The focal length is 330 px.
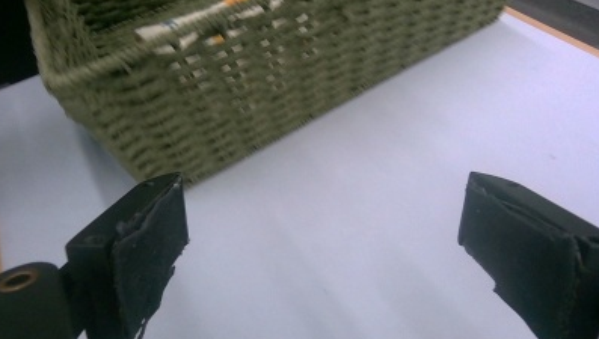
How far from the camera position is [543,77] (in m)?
0.289

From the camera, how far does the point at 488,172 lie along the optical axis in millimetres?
241

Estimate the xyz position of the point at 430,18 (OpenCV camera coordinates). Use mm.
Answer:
(108, -124, 269)

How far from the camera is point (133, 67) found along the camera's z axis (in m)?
0.159

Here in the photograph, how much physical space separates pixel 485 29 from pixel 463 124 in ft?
0.445

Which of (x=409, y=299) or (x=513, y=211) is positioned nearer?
(x=513, y=211)

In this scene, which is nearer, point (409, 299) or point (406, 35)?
point (409, 299)

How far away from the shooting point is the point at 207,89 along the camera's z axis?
0.196 meters

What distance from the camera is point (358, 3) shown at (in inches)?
8.52

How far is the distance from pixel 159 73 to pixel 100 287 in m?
0.136

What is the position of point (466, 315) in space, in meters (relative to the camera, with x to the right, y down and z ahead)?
(0.097, 0.085, 0.190)

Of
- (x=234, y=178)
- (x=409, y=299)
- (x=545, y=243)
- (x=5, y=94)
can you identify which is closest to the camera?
(x=545, y=243)

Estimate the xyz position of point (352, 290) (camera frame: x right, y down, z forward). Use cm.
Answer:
(3.2, 7.4, 20.2)

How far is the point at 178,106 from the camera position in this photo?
7.53 inches

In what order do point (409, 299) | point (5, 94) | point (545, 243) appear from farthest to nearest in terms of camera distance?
point (5, 94) → point (409, 299) → point (545, 243)

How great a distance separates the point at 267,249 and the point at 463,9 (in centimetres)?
26.4

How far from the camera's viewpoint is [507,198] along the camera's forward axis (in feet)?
0.257

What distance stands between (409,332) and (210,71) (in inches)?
7.42

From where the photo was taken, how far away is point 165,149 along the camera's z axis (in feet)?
0.681

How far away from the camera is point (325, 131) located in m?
0.271

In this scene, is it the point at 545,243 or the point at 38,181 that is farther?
the point at 38,181

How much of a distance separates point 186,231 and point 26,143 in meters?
0.287

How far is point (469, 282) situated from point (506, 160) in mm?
101
